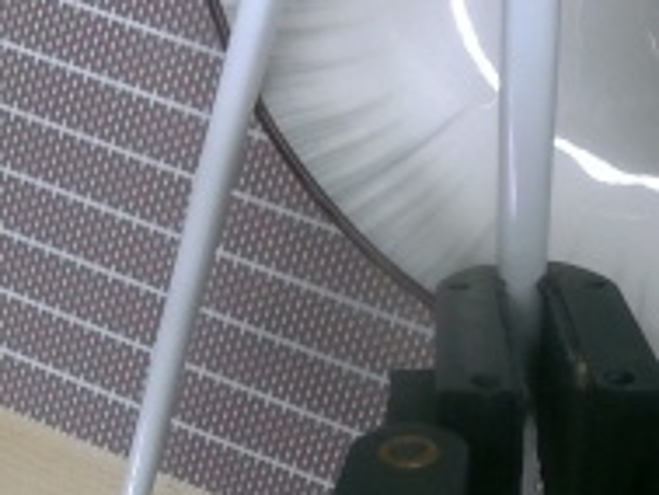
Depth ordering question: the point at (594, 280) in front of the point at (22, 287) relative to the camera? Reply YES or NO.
YES
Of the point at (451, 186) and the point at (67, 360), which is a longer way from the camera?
the point at (67, 360)
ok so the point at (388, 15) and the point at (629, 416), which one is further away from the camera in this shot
the point at (388, 15)
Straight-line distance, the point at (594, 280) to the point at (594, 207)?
4.5 cm
